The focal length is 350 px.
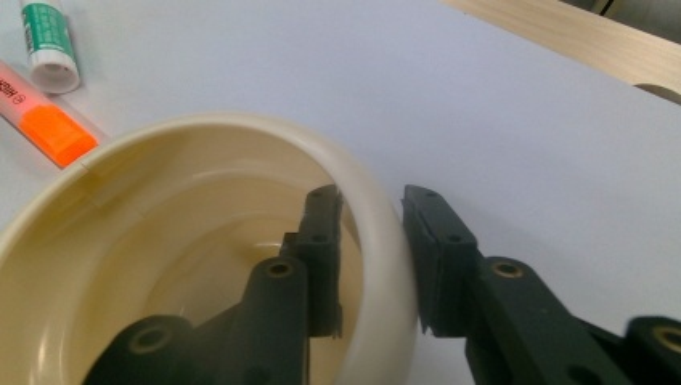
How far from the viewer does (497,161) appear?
0.20m

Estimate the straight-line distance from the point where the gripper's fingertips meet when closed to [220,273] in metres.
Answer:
0.09

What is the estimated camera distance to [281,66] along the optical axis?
0.806 ft

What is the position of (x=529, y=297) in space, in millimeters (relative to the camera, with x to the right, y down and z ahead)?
(33, 18, 60)

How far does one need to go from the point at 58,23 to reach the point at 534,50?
0.34 meters

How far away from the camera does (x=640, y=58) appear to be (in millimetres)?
275

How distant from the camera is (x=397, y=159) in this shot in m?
0.20

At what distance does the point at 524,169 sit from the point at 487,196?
0.03 meters

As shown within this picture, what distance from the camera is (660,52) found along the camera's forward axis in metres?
0.28

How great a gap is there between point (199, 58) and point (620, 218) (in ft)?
0.93

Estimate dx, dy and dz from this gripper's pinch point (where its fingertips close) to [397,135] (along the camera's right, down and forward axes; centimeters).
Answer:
(2.6, -4.1, 10.1)

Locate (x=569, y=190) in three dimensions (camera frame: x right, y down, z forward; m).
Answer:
(0.127, -0.001, 0.193)

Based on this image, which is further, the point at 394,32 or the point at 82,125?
the point at 394,32

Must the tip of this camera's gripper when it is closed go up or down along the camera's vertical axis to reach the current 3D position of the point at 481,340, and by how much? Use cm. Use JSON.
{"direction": "down", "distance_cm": 2.2}

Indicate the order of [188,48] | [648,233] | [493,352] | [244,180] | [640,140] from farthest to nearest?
[188,48]
[640,140]
[648,233]
[244,180]
[493,352]

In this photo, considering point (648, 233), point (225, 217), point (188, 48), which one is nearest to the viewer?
point (225, 217)

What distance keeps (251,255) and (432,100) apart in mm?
150

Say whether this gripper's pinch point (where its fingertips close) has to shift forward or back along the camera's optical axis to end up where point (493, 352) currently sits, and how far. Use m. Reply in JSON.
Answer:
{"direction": "back", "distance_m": 0.051}

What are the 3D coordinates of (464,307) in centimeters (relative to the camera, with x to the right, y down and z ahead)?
(2.6, 2.4, 7.3)

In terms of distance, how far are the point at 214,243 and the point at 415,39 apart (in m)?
0.20

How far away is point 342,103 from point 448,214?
158 millimetres

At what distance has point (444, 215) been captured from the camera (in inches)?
3.29

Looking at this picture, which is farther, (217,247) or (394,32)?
(394,32)

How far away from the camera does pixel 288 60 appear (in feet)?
0.82

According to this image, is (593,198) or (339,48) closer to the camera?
(593,198)

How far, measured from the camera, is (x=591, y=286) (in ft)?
0.55

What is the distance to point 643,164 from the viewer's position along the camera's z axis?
0.654 feet
